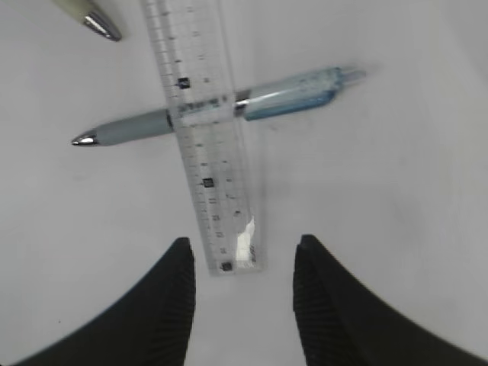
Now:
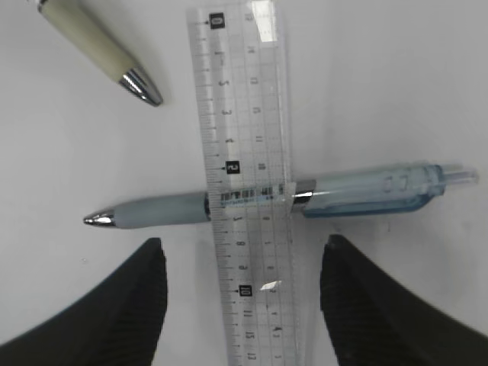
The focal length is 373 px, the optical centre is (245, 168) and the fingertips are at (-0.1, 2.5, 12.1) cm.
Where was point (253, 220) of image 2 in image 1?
[207, 125]
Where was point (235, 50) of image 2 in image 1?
out of view
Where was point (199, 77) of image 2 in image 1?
[146, 10]
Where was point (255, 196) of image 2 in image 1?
[205, 106]
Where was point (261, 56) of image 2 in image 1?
out of view
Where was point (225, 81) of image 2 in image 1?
[168, 11]
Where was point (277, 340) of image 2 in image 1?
[238, 219]
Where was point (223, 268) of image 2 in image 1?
[188, 166]
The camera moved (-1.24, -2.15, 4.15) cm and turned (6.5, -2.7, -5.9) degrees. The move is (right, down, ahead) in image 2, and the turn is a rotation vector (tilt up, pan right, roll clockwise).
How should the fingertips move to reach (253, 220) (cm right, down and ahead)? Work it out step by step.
Same point in image 1: (207, 125)
Lens distortion: small
Without the rotation = (207, 125) rotated by (-6.5, 2.7, 5.9) degrees = (227, 165)
Shift in y = 165 - 220 = -55 px
Pixels from centre = 165 - 168 = -3 px
Depth = (focal length * move down - pixels from centre * move ahead) / shift = (373 * (-2.15) - (-3) * 4.15) / (-55) = (-801.95 - (-12.45)) / (-55) = -789.5 / (-55) = 14.4 cm
Right of the camera = (x - centre x) * depth / focal length = (253 - 245) * 14.4 / 373 = 0.3 cm
Down from the camera = (y - centre y) * depth / focal length = (220 - 168) * 14.4 / 373 = 2.0 cm
Offset = (right, down, depth) - fingertips = (0.3, 2.0, 14.4) - (-0.1, 2.5, 12.1) = (0.4, -0.5, 2.3) cm
Is that point where the fingertips would close? no
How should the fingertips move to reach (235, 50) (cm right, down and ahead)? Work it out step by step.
Same point in image 1: out of view, so can't triangulate
Depth: about 12.9 cm
Right of the camera = (x - centre x) * depth / focal length = (235 - 245) * 12.9 / 373 = -0.3 cm
Down from the camera = (y - centre y) * depth / focal length = (50 - 168) * 12.9 / 373 = -4.1 cm
Offset = (right, down, depth) - fingertips = (-0.3, -4.1, 12.9) - (-0.1, 2.5, 12.1) = (-0.2, -6.6, 0.8) cm
Is that point where the fingertips would close? no
